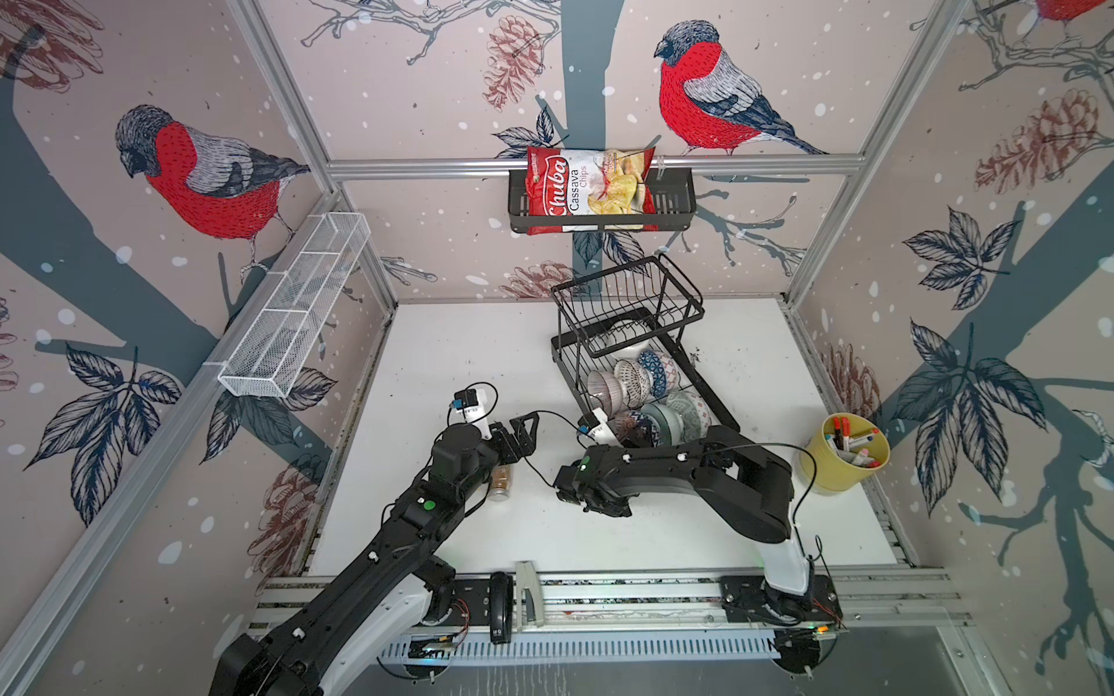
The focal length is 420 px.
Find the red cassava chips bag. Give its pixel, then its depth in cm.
(560, 181), 88.8 cm
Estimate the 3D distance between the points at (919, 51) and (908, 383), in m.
0.623
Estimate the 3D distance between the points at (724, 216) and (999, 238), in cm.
52.9
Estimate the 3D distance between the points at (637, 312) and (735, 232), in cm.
33.0
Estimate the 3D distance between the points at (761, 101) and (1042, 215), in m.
0.500
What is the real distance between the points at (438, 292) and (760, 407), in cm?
92.8
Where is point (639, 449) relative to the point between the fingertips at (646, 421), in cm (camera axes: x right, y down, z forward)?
-3.0, 3.0, -9.9
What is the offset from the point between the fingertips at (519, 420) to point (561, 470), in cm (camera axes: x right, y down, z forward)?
8.1, 8.1, -4.8
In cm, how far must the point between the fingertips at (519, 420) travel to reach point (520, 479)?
16.4
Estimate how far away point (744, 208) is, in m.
1.058
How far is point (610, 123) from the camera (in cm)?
90.9
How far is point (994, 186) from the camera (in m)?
0.658
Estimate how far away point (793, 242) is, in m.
1.125
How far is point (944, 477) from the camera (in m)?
0.770
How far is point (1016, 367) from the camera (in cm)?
63.6
